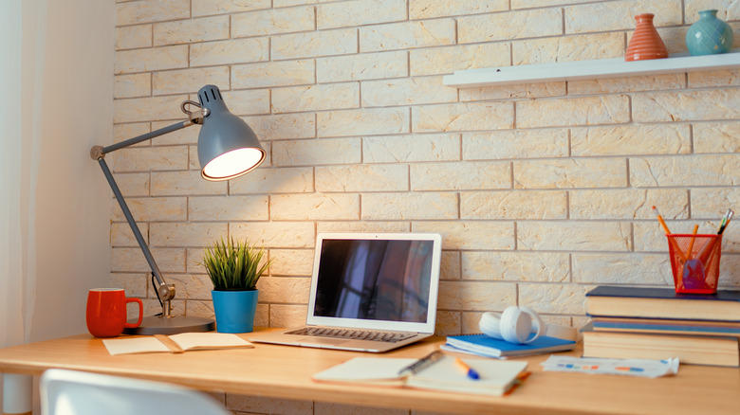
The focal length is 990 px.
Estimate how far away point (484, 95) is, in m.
2.144
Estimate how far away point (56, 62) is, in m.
2.306
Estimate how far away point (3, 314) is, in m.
2.071
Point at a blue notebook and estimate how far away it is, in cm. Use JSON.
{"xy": [505, 346], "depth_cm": 187.1}
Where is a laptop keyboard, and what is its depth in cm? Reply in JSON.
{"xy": [352, 333], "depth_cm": 205.4}
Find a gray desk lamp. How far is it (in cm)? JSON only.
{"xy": [215, 165], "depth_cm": 219.8}
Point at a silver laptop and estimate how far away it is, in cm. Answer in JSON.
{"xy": [369, 292], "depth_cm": 213.7}
